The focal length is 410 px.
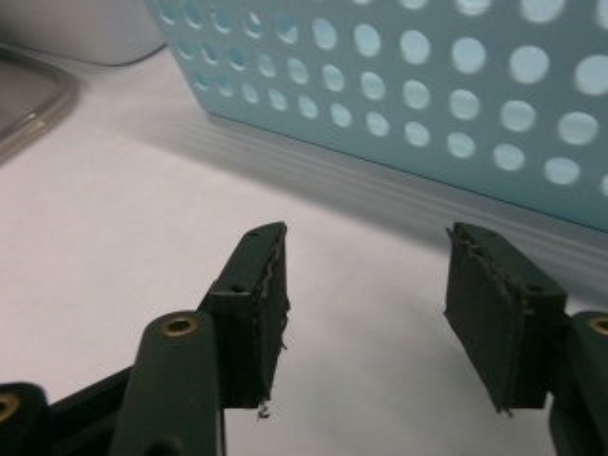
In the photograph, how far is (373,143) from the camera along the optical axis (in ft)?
0.496

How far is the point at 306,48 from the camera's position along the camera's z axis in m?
0.135

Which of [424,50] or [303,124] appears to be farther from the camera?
[303,124]

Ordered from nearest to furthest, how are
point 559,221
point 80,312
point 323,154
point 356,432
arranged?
point 356,432 → point 559,221 → point 80,312 → point 323,154

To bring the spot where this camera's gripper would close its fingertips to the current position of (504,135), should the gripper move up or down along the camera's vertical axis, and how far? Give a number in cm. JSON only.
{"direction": "up", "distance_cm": 3.3}

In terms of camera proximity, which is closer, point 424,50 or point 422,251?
point 424,50

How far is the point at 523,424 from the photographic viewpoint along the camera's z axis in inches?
3.77

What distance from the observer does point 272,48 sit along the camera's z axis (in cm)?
14.5

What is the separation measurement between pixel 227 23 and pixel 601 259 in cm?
14.6

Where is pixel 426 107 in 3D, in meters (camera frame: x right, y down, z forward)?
(0.038, -0.037, 0.124)

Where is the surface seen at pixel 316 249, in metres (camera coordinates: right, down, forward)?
(0.005, 0.008, 0.143)

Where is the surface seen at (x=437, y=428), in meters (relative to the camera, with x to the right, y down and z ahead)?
(0.033, 0.050, 0.100)

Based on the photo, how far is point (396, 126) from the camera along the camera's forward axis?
0.452ft

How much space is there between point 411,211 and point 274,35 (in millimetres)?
76

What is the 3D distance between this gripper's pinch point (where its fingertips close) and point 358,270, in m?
0.024

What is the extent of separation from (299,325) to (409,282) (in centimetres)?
3.7

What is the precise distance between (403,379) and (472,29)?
91 millimetres

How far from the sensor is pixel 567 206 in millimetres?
120

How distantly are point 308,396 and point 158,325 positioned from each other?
5.9cm

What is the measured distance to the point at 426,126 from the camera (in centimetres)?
13.0

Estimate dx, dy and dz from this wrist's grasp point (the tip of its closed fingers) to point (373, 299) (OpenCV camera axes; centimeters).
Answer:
(0.5, 1.5, 1.5)

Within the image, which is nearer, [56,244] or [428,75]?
[428,75]

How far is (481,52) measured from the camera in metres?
0.101

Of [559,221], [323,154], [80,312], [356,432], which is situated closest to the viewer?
[356,432]

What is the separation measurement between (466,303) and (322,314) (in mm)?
51

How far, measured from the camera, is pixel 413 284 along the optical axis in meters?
0.126

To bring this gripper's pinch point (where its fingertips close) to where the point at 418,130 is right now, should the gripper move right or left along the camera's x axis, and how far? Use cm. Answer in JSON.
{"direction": "right", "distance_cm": 2.1}
